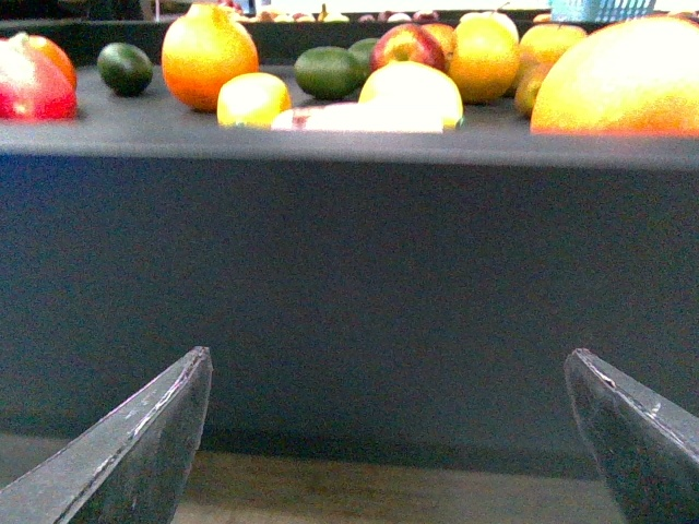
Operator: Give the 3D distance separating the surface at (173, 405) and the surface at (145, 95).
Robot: 57.5cm.
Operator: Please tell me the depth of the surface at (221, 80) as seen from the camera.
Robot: 44.8cm.
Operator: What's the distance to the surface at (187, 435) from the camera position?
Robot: 8.7cm.
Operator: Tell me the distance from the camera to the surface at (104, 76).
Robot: 53.4cm.
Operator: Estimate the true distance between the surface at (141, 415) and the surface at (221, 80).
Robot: 44.5cm.
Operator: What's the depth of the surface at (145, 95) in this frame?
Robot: 54.9cm.
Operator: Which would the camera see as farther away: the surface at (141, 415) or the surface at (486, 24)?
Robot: The surface at (486, 24).
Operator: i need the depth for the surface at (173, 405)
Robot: 8.0cm.
